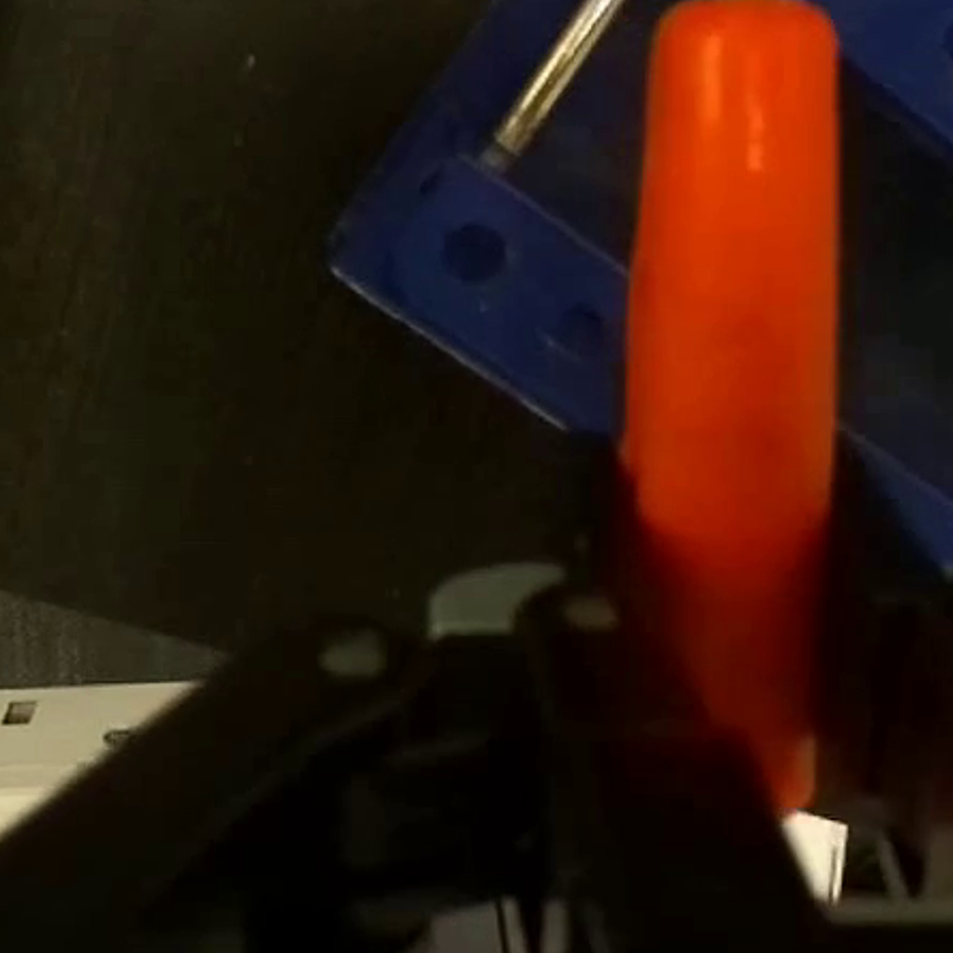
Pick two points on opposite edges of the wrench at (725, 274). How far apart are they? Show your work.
True size ≈ 2.1 cm
Endpoints: (630, 271), (840, 278)
Apparent size = √((840 − 630)² + (278 − 271)²) = 210 px
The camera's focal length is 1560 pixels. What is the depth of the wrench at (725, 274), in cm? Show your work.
Distance = focal length × true size ÷ apparent size = 1560 × 2.1 ÷ 210 = 15.6 cm
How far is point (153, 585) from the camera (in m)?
0.35
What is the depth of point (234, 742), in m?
0.11
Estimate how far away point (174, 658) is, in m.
1.44
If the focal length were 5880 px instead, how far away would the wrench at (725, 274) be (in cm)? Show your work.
Distance = focal length × true size ÷ apparent size = 5880 × 2.1 ÷ 210 = 58.8 cm
